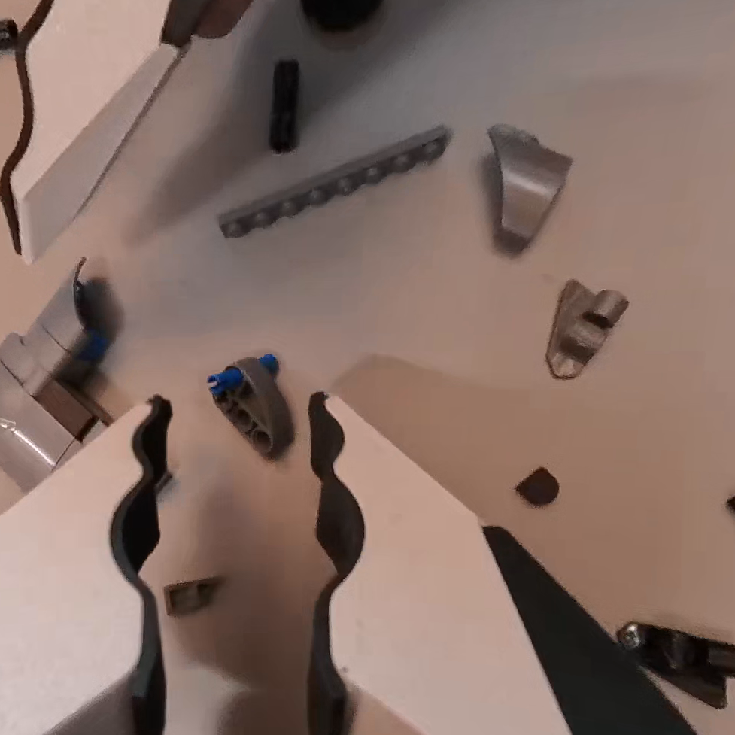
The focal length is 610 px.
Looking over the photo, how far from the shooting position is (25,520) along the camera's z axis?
8.2 centimetres

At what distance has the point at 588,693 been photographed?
70 mm

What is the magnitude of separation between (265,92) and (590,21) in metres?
0.088

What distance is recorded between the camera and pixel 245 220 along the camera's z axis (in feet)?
0.579

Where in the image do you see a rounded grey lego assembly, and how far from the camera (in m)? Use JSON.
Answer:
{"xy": [32, 399], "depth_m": 0.153}

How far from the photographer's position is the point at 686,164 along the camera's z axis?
18.4 cm

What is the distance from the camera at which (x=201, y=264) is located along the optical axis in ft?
0.587

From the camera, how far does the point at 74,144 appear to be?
0.114 m

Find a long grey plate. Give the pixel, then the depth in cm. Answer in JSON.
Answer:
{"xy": [337, 180], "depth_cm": 17.7}

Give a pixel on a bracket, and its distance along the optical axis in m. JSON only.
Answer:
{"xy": [579, 329], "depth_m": 0.165}

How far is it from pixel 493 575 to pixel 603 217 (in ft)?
0.398

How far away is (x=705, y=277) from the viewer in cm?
17.5

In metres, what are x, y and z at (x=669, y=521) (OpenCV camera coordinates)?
(0.069, 0.039, 0.159)

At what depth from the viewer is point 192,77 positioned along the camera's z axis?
0.641 feet

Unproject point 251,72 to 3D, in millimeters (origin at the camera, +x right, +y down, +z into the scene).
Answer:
(-38, -86, 195)
